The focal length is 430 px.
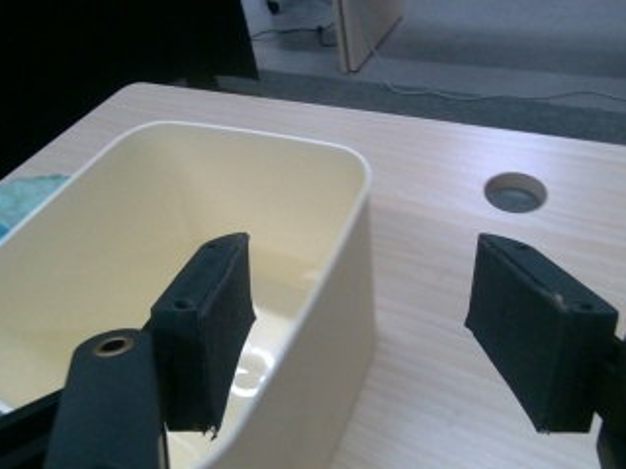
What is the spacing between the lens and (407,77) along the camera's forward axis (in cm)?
167.7

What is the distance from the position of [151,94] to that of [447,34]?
1666mm

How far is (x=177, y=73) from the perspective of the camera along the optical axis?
5.313ft

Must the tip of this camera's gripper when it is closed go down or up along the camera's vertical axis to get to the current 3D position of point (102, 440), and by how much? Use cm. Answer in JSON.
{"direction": "down", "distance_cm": 1.7}

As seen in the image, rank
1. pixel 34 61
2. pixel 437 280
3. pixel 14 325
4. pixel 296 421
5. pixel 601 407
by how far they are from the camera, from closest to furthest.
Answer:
pixel 601 407 → pixel 296 421 → pixel 14 325 → pixel 437 280 → pixel 34 61

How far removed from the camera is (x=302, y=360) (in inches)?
6.14

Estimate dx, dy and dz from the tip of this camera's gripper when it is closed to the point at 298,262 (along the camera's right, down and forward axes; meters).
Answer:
(-0.021, 0.013, 0.176)

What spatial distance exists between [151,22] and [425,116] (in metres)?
0.99

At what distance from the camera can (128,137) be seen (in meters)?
0.25

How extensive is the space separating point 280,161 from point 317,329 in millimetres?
100

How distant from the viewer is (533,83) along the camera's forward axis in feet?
5.01

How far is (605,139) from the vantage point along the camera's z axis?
127.8 centimetres

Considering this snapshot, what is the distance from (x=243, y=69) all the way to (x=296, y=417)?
5.057 ft

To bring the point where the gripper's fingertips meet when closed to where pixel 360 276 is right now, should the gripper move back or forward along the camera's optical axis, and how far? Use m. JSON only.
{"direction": "forward", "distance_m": 0.092}

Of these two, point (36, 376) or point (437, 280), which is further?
point (437, 280)

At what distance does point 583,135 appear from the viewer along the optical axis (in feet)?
4.27

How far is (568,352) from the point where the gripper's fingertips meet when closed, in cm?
5.5

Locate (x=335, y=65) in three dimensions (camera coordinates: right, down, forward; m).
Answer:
(0.098, -0.730, 1.831)

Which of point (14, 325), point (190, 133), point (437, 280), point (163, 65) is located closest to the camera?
point (14, 325)

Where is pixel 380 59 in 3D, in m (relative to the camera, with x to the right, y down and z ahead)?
(0.288, -0.745, 1.801)

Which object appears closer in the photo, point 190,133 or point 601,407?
point 601,407

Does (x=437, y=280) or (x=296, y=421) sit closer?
(x=296, y=421)

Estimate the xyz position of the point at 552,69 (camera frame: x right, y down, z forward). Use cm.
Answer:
(89.8, -61.9, 156.3)

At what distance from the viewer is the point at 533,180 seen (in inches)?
14.24

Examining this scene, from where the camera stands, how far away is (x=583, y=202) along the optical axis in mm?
334

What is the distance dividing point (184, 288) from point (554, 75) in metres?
1.83
